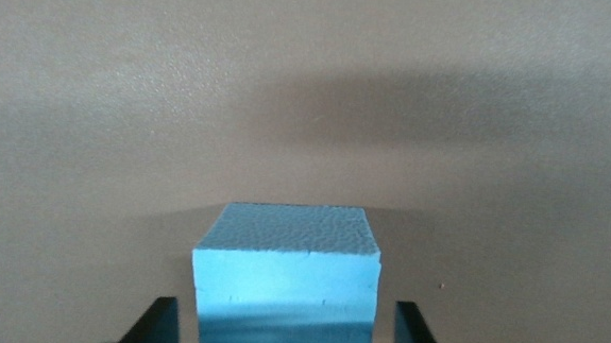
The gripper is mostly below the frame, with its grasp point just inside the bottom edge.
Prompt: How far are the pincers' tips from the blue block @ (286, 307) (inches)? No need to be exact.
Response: approx. 2 in

